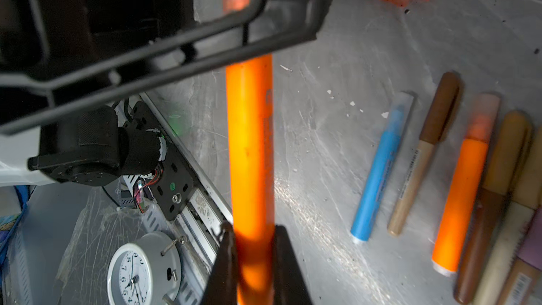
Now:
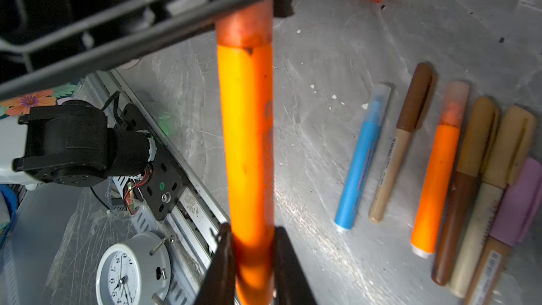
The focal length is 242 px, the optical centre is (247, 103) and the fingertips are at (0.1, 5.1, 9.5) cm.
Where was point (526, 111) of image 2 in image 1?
out of view
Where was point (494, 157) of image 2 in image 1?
[526, 175]
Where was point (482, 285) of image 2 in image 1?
out of view
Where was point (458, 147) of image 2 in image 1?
[486, 163]
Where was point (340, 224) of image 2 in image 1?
[356, 235]
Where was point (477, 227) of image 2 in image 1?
[505, 248]
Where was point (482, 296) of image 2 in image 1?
out of view
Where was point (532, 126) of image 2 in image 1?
out of view
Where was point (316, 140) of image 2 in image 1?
[333, 147]
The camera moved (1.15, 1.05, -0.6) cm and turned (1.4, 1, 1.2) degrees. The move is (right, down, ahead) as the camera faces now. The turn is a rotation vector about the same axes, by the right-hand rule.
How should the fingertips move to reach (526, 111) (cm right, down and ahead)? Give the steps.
Match in image 1: out of view, so can't triangulate
Depth ≈ 17.5 cm
Right of the camera = (x - centre x) * depth / focal length = (526 - 247) * 17.5 / 242 = 20.2 cm
Down from the camera = (y - centre y) * depth / focal length = (111 - 103) * 17.5 / 242 = 0.6 cm
Offset = (right, down, depth) - fingertips = (20.2, 0.6, 17.5) - (0.1, 5.1, 9.5) = (20.1, -4.5, 8.0) cm
If I closed now, would that point be between the fingertips? no
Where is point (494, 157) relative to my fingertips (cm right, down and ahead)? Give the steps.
Match in image 1: (526, 175)
Lens distortion: small
With the camera's turn undone = (526, 175) rotated by (-1.4, -1, -1.2) degrees = (520, 174)
Disparity in x = 520 - 494 = 26 px
Pixels from centre = 520 - 247 = 273 px
Depth = (focal length * move right - pixels from centre * move ahead) / disparity = (242 * 1.15 - 273 * (-0.6)) / 26 = (278.3 - (-163.8)) / 26 = 442.1 / 26 = 17.0 cm
Right of the camera ≈ 17.4 cm
Down from the camera ≈ 3.5 cm
Offset = (right, down, depth) - fingertips = (17.4, 3.5, 17.0) - (0.1, 5.1, 9.5) = (17.3, -1.6, 7.5) cm
If I closed now, would that point be between the fingertips? no
